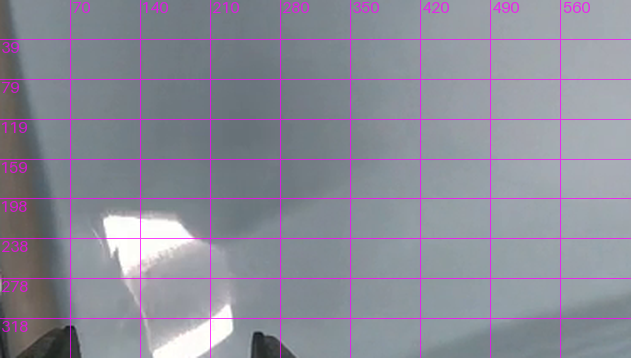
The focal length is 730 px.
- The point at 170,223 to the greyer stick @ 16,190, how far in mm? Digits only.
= 35
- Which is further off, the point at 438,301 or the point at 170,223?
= point at 438,301
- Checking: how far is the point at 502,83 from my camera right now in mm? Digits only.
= 177
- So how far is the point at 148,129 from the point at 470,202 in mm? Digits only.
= 81
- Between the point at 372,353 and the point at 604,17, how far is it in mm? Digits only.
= 96
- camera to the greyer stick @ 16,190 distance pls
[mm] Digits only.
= 148
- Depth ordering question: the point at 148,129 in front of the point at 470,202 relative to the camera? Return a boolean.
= True
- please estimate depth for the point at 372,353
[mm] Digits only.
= 196
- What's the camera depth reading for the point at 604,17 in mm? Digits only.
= 178
